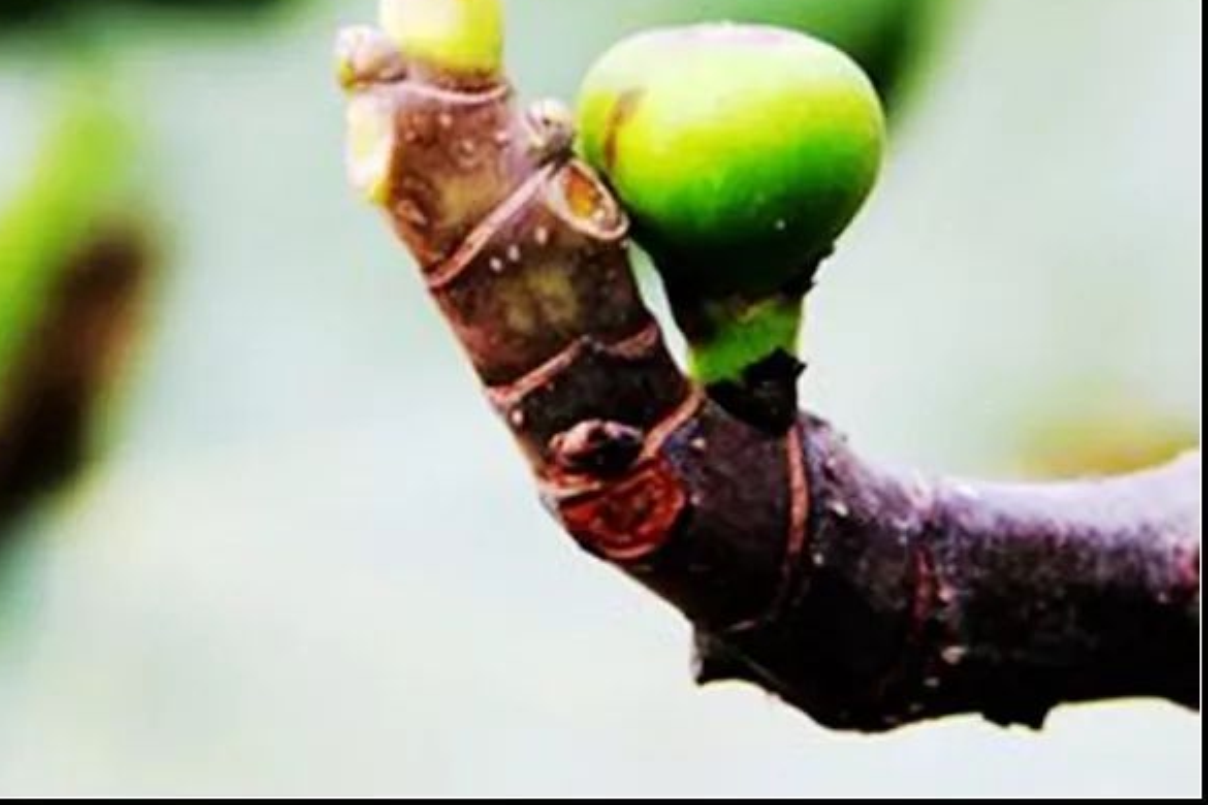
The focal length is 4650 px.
The width of the unripe fig is 19 millimetres.
